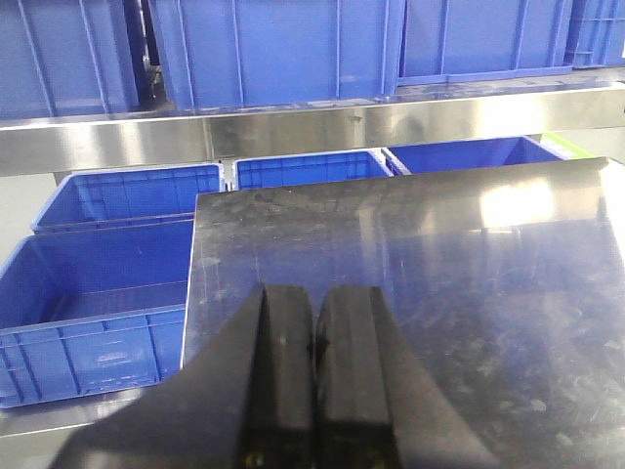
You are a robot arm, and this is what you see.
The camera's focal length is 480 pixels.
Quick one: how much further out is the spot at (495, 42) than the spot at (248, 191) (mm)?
149 mm
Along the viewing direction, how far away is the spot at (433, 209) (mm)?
578 mm
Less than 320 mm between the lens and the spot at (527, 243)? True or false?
false
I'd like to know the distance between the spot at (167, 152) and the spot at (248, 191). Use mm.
113 mm
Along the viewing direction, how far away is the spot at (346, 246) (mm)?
510 mm
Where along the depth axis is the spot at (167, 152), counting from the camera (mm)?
612 mm
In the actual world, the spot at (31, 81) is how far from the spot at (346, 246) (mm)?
441 mm
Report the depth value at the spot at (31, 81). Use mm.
606 mm
